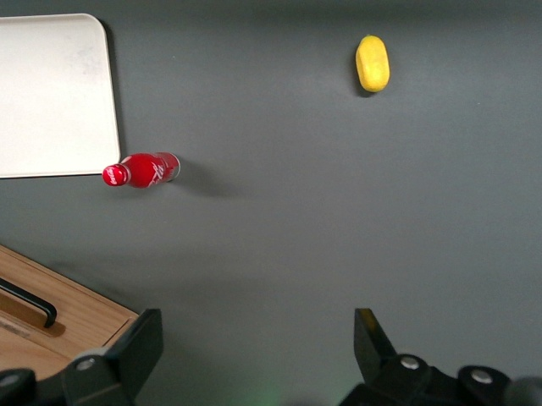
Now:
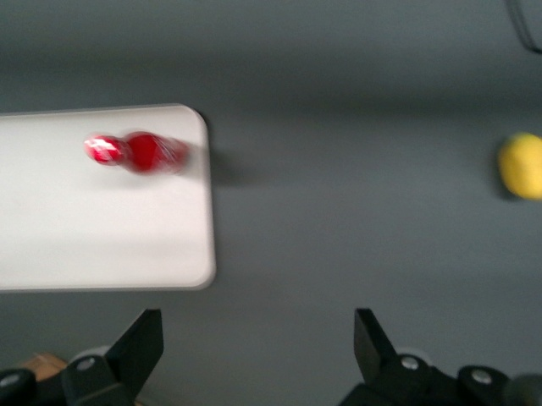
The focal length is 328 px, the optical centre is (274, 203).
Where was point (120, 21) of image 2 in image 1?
out of view
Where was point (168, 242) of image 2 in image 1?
[84, 137]
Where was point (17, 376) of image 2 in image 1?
on the gripper
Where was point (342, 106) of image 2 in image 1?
[225, 17]
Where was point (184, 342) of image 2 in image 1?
[102, 224]
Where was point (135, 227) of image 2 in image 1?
[55, 125]
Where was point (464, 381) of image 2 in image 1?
on the gripper
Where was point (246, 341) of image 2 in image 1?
[154, 221]
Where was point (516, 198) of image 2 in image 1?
[371, 96]
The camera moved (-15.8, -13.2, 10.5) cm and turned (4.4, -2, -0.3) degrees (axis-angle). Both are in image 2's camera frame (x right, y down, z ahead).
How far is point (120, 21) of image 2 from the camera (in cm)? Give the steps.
Match in image 1: out of view, so can't triangulate
Depth ≈ 46.5 cm
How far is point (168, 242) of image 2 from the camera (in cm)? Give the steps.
Match in image 1: (84, 137)
Lens distortion: small
Without the rotation = (84, 137) rotated by (-4.4, 2, 0.3) degrees = (101, 163)
Parallax in y = 163 − 242 = -79 px
Pixels from centre = 163 − 203 = -40 px
Depth = (focal length × move down − pixels from centre × move ahead) / parallax = (328 × (-13.2) − (-40) × 10.5) / (-79) = (-4329.6 − (-420)) / (-79) = -3909.6 / (-79) = 49.5 cm
